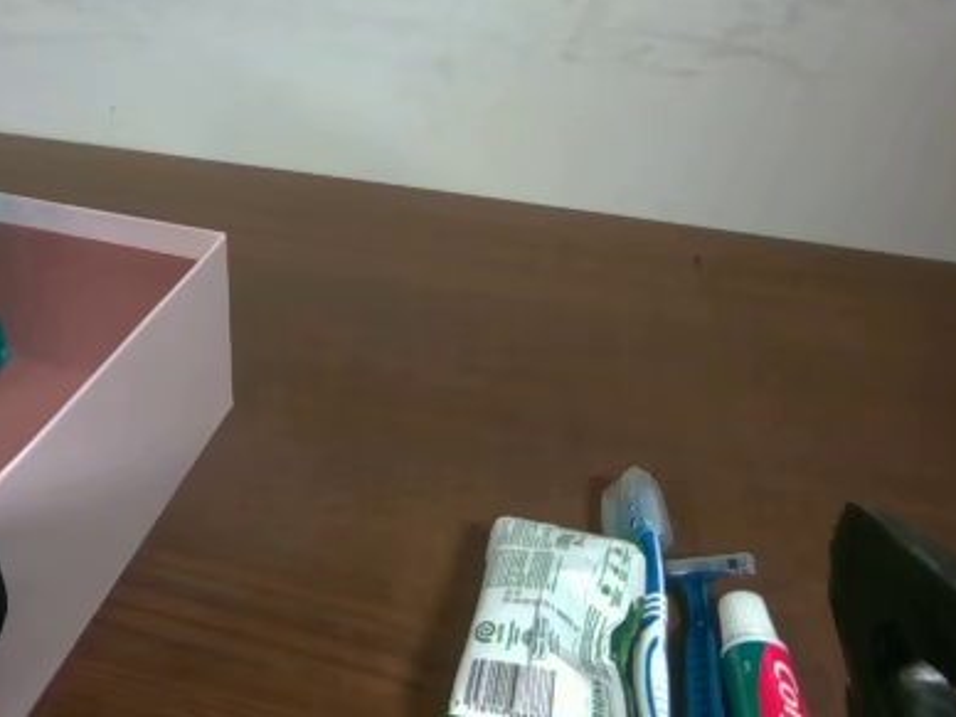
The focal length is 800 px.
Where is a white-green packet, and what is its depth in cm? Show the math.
Location: (553, 631)
Opposite edges: (477, 616), (634, 630)
Size in pixels = sqrt((634 - 477)^2 + (630 - 616)^2) = 158 px
Actual size: about 5.3 cm
Depth = focal length * actual size / size in pixels = 800 * 5.3 / 158 = 26.8 cm
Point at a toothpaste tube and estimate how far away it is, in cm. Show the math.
Location: (755, 659)
Opposite edges: (724, 659), (787, 651)
Size in pixels = sqrt((787 - 724)^2 + (659 - 651)^2) = 64 px
Actual size: about 2.0 cm
Depth = focal length * actual size / size in pixels = 800 * 2.0 / 64 = 25.0 cm
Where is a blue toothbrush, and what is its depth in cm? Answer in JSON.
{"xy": [634, 521], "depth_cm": 31.3}
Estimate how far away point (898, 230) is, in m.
0.583
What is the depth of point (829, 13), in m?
0.525
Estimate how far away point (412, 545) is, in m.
0.316
